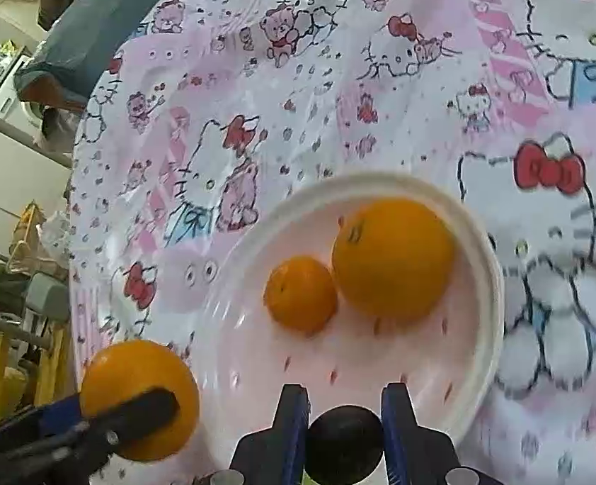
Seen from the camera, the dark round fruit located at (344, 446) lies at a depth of 4.1 in.
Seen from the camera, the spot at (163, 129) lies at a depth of 17.8 in.
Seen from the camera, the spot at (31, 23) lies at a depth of 90.7 in.
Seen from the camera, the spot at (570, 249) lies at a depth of 6.7 in.
